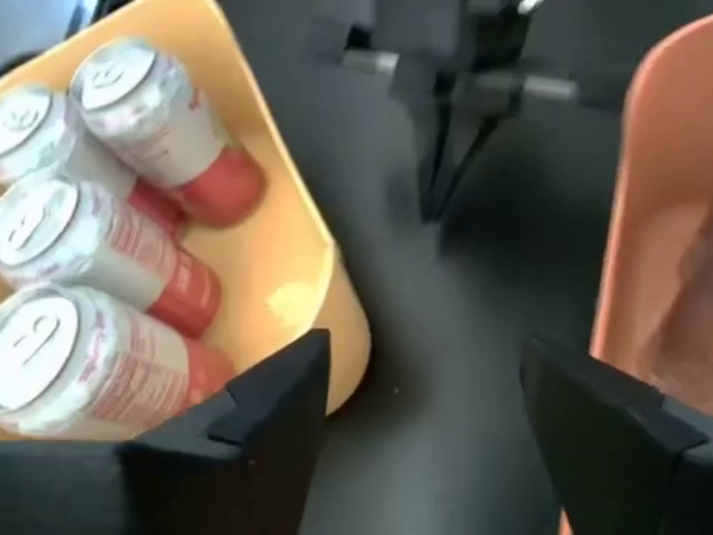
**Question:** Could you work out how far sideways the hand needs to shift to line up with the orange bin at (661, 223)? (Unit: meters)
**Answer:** Right 0.141 meters

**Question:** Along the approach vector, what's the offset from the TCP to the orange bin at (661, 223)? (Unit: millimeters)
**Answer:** 157 millimeters

